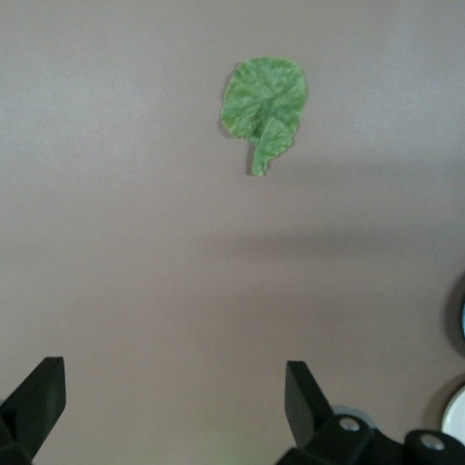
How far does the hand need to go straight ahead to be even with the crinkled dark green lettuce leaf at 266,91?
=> around 34.3cm
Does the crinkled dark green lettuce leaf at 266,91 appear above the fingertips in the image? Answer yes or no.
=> yes
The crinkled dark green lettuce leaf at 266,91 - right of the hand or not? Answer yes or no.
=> yes
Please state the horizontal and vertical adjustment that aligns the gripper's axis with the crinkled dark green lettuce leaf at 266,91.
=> right: 9.7cm; up: 22.2cm
